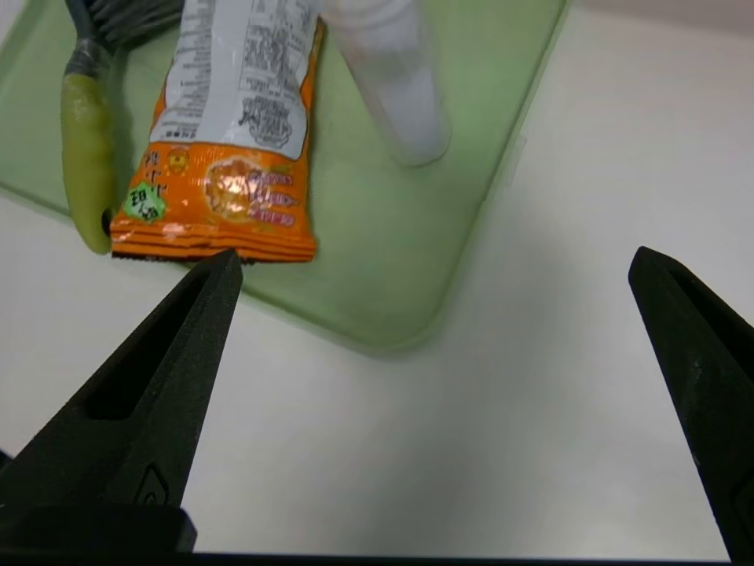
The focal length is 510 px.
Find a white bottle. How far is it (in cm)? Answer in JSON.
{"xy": [376, 26], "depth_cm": 17.6}
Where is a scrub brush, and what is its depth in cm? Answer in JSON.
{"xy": [118, 24], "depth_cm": 32.6}
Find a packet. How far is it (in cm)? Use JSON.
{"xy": [219, 183], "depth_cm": 25.8}
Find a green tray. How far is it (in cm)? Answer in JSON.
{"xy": [394, 215], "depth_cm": 28.0}
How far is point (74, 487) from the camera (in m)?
0.06
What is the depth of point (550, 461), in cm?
23.5
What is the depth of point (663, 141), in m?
0.26
